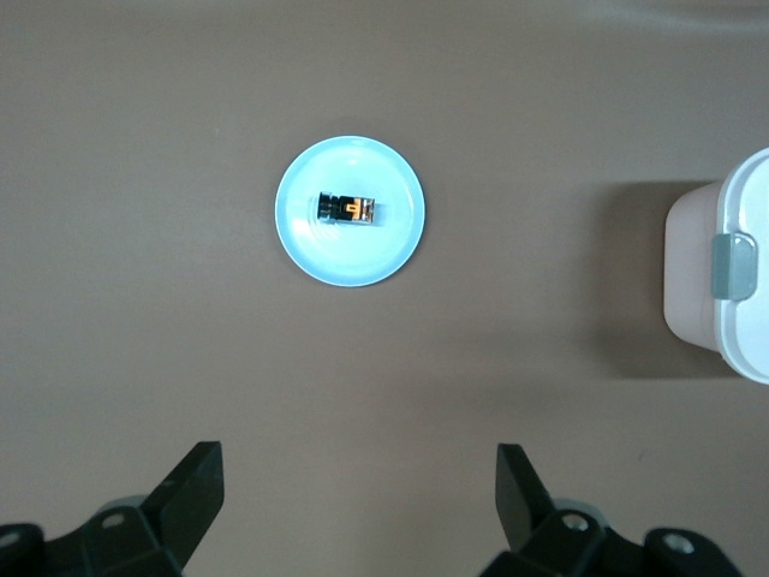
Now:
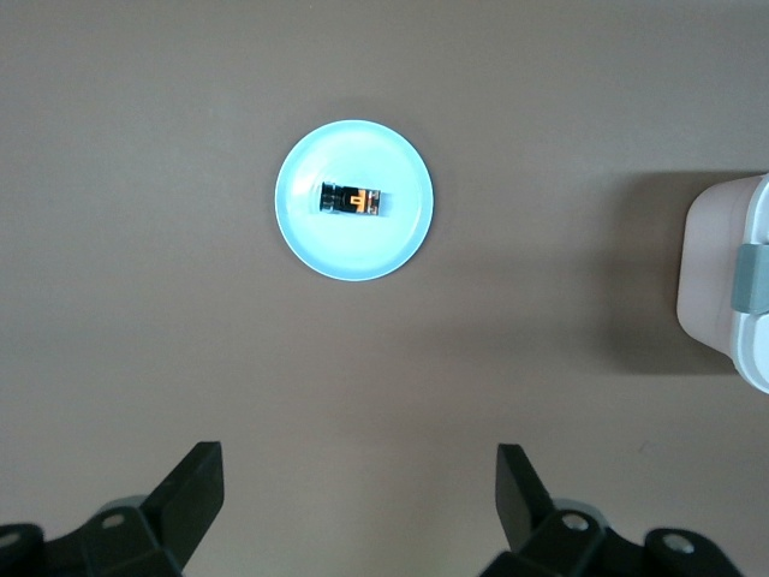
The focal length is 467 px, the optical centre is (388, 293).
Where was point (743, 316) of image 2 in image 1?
[723, 303]
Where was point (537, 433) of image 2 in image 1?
[534, 440]
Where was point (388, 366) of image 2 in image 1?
[384, 372]
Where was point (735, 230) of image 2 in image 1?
[709, 225]
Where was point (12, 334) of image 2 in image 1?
[15, 343]
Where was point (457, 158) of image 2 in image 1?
[446, 170]
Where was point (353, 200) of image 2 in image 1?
[349, 207]
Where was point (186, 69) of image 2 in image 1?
[196, 92]
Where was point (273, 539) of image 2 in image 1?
[267, 557]
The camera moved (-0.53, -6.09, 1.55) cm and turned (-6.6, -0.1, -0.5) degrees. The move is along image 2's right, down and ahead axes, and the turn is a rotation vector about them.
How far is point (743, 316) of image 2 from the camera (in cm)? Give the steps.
Match in image 1: (723, 303)
Lens distortion: small
With the camera's turn undone = (723, 303) rotated by (6.6, 0.1, 0.5) degrees = (726, 252)
Disparity in y = 252 - 316 = -64 px
Pixels from centre = 252 - 293 = -41 px
Depth = (focal length * move down - pixels from centre * move ahead) / disparity = (467 * (-6.09) - (-41) * 1.55) / (-64) = (-2844.03 - (-63.55)) / (-64) = -2780.48 / (-64) = 43.4 cm
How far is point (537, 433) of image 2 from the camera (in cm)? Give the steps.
Match in image 1: (534, 440)
Lens distortion: small
With the camera's turn undone = (534, 440) rotated by (6.6, 0.1, 0.5) degrees = (530, 384)
Disparity in y = 384 - 433 = -49 px
Pixels from centre = 384 - 293 = 91 px
Depth = (focal length * move down - pixels from centre * move ahead) / disparity = (467 * (-6.09) - 91 * 1.55) / (-49) = (-2844.03 - 141.05) / (-49) = -2985.08 / (-49) = 60.9 cm
